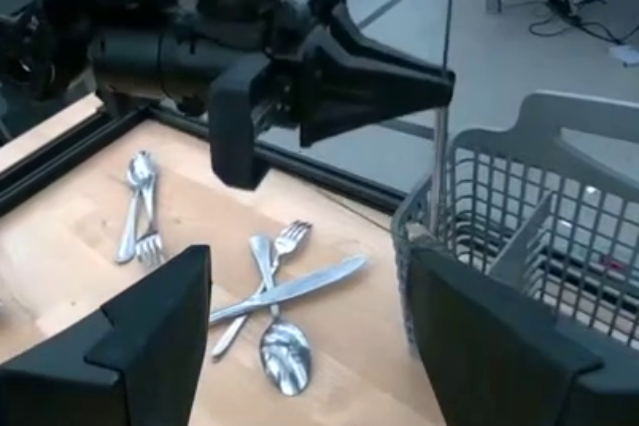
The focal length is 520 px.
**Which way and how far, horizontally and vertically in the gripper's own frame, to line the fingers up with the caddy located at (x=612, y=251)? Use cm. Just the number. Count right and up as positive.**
[+19.4, -9.2]

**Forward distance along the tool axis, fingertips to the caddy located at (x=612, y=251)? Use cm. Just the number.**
16.8

